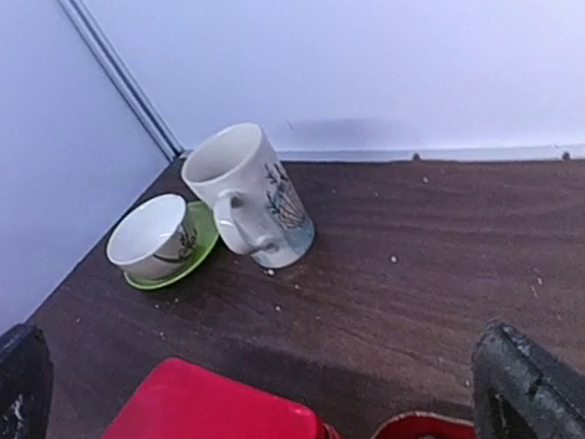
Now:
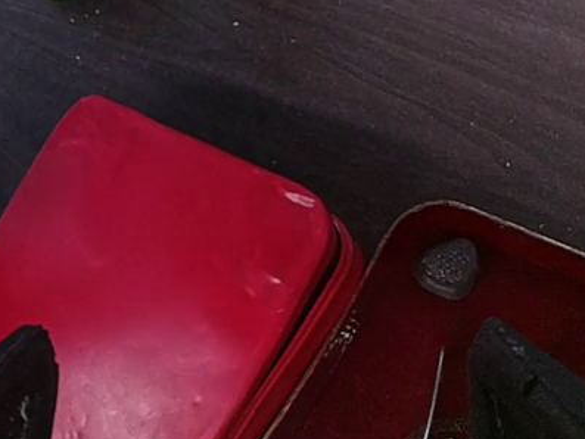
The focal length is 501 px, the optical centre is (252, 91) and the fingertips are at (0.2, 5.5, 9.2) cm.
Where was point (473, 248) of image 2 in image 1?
out of view
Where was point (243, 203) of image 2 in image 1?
[267, 418]
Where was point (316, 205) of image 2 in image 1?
[310, 415]
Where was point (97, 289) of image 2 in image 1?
out of view
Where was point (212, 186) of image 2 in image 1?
[249, 409]
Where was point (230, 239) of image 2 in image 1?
out of view
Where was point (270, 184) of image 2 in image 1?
[284, 406]
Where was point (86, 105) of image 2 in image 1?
[167, 363]
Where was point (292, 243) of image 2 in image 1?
out of view
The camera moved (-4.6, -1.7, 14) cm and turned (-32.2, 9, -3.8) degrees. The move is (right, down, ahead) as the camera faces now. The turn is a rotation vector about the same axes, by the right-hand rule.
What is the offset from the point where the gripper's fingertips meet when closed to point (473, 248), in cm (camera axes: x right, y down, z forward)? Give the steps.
Same point in image 1: out of view, so can't triangulate
Depth by eye: about 21.6 cm
Right of the camera: about 10.6 cm
Down from the camera: about 7.5 cm
Offset = (right, down, depth) - fingertips = (10.6, 7.5, 21.6) - (0.2, 5.5, 9.2) = (10.4, 2.0, 12.4) cm
If I closed now, would that point be between the fingertips? no
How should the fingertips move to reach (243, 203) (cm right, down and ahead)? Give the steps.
Same point in image 1: (267, 418)
Lens distortion: too large to triangulate
Depth by eye: about 20.7 cm
Right of the camera = (x - centre x) * depth / focal length = (243 - 252) * 20.7 / 501 = -0.4 cm
Down from the camera = (y - centre y) * depth / focal length = (203 - 91) * 20.7 / 501 = 4.6 cm
Offset = (right, down, depth) - fingertips = (-0.4, 4.6, 20.7) - (0.2, 5.5, 9.2) = (-0.6, -0.9, 11.5) cm
If I closed now, would that point be between the fingertips? no
